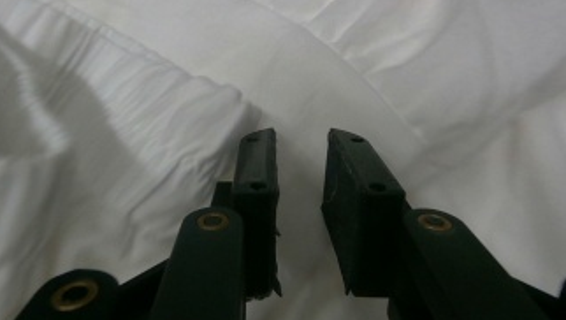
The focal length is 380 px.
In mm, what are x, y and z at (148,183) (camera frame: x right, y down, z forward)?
(-51, 9, 142)

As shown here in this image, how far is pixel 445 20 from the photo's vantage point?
0.19m

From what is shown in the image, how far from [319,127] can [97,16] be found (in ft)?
0.47

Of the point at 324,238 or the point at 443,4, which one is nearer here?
the point at 324,238

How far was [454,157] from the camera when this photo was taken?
6.12 inches

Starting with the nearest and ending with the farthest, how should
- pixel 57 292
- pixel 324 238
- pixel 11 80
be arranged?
pixel 57 292, pixel 324 238, pixel 11 80

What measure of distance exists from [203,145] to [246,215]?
7.6cm

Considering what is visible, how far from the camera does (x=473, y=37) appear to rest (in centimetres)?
18.0

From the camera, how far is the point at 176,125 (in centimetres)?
16.1

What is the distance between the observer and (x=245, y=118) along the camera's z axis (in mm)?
161

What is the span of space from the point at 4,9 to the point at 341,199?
0.22m

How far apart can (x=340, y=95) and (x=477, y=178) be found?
6.4cm

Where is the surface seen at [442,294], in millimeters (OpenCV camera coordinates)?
(23, 20, 58)

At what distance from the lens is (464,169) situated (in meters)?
0.15

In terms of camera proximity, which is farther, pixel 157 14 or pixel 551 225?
pixel 157 14

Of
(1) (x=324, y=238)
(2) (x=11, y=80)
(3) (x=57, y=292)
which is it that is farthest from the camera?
(2) (x=11, y=80)

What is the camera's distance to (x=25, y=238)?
0.413 feet

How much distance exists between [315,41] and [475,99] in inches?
2.98

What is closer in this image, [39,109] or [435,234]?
[435,234]

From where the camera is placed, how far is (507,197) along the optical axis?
0.477 feet

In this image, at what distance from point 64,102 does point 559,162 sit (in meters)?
0.21

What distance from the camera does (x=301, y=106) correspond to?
0.556 ft

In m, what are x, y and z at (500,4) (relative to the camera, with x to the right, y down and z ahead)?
(0.106, -0.076, 0.188)
